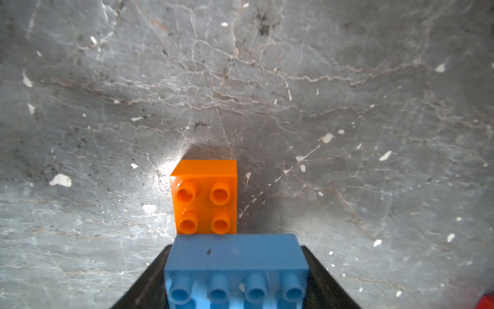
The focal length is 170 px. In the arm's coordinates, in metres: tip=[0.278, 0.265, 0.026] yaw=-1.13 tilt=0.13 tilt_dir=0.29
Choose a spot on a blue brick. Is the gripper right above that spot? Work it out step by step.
Blue brick: at (235, 256)
Going straight down, the gripper lands at: (239, 253)
Offset right in the image ≈ -0.002 m
Offset up in the image ≈ 0.015 m
Image right, in the arm's axes = (cos(yaw), sin(yaw)) = (cos(-1.13), sin(-1.13)) = (0.427, -0.904)
Image up, in the arm's axes = (-sin(yaw), cos(yaw)) = (0.904, 0.427)
Move = offset right × image right + offset up × image up = -0.002 × (0.427, -0.904) + 0.015 × (0.904, 0.427) = (0.013, 0.008) m
Target = tip + move = (0.278, 0.265) + (0.013, 0.008) = (0.291, 0.273) m
Length of the move = √(0.013² + 0.008²) = 0.015 m
Lined up (within 0.02 m)? 0.015 < 0.02, so yes
